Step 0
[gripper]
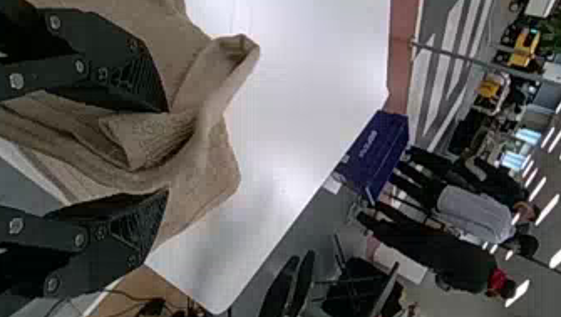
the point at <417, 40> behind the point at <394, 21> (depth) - 0.48 m.
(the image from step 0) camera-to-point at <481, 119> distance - 7.67 m.
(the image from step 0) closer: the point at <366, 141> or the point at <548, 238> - The point at <366, 141>.
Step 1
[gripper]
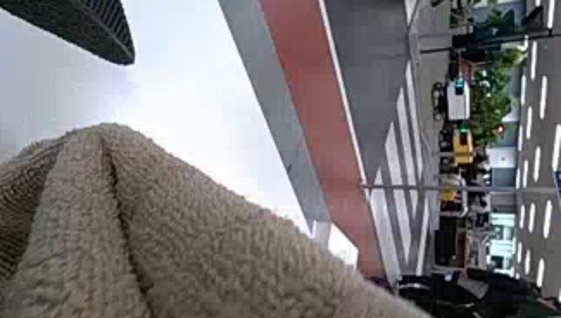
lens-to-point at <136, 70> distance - 0.25 m.
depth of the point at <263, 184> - 0.39 m.
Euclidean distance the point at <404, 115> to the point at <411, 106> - 0.60 m.
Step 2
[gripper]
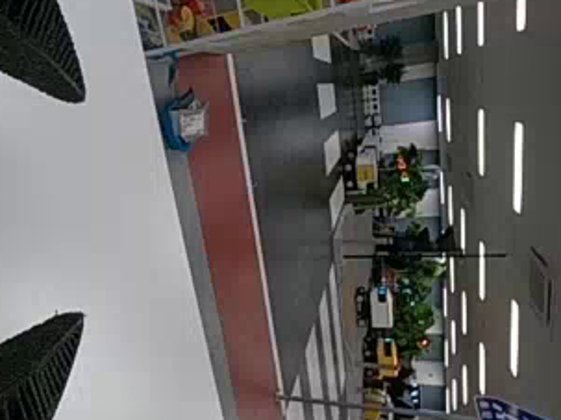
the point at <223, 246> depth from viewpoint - 2.69 m.
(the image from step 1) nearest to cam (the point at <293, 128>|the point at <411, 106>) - The point at <293, 128>.
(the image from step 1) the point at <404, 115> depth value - 5.12 m.
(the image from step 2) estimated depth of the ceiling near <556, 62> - 4.36 m.
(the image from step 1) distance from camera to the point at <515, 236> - 7.86 m.
